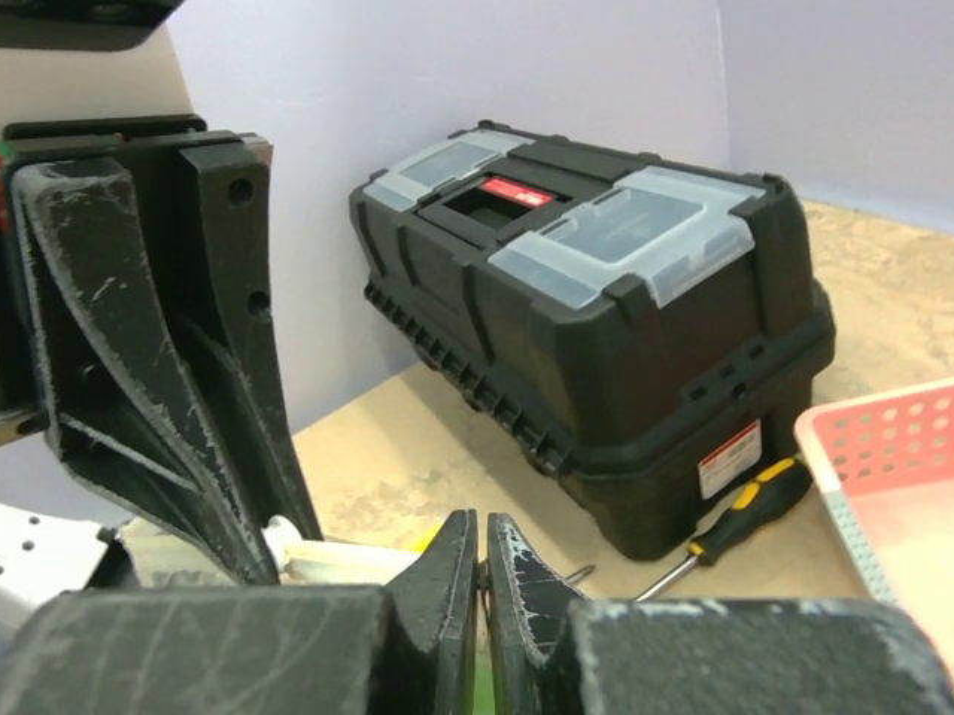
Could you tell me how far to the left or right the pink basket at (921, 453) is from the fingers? Right: 0.28 m.
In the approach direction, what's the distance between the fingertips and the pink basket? 0.18 m.
